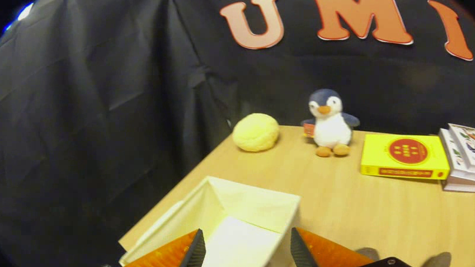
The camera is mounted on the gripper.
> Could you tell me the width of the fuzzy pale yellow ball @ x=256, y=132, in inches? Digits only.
6.7
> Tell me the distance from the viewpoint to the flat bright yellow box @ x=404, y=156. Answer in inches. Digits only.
15.6
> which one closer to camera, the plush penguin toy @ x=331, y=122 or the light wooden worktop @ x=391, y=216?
light wooden worktop
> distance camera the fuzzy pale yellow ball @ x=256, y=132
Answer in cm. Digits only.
65.4
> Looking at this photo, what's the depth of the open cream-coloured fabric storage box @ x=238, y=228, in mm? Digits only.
413
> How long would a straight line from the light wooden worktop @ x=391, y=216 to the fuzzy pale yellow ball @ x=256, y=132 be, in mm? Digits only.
506
